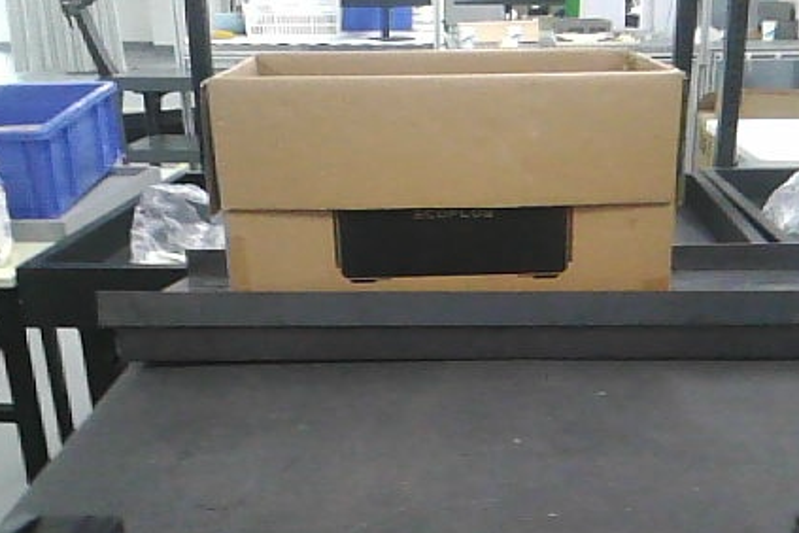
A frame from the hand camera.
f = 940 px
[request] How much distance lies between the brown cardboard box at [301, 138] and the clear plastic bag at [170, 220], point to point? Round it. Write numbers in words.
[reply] twenty-five inches
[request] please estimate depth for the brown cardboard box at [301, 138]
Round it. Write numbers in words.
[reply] thirty-six inches
